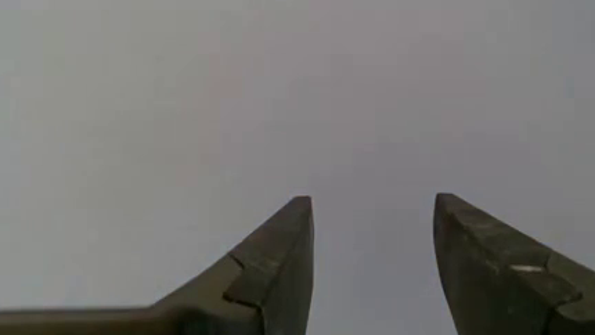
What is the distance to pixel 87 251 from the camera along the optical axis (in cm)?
17.5

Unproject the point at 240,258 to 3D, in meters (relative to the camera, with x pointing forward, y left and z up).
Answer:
(0.076, 0.009, -0.015)

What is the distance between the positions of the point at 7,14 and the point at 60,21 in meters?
0.024

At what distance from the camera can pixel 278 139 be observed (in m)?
0.161

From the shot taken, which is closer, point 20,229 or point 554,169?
point 554,169

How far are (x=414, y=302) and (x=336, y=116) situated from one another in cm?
6.8

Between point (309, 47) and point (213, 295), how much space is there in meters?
0.114

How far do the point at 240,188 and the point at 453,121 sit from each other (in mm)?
78

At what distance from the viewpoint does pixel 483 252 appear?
0.078 meters

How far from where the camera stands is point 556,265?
2.76 inches

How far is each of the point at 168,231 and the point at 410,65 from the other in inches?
4.12

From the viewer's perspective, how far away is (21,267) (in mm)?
181

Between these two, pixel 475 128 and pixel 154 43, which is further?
pixel 154 43

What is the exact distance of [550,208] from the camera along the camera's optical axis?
0.466 ft

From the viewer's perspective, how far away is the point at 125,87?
0.175 metres

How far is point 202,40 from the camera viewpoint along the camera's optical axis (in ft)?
0.553

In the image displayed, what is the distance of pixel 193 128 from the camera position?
168 mm

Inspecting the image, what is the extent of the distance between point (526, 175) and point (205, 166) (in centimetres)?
11.1

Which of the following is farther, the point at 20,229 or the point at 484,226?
the point at 20,229

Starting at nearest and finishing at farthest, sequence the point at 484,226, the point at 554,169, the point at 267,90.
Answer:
the point at 484,226 → the point at 554,169 → the point at 267,90

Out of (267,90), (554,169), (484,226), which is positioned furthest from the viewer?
(267,90)

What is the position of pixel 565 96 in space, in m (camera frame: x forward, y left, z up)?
(0.142, -0.088, 0.023)

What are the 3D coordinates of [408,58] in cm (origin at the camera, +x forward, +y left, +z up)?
(15.3, -3.8, 3.8)
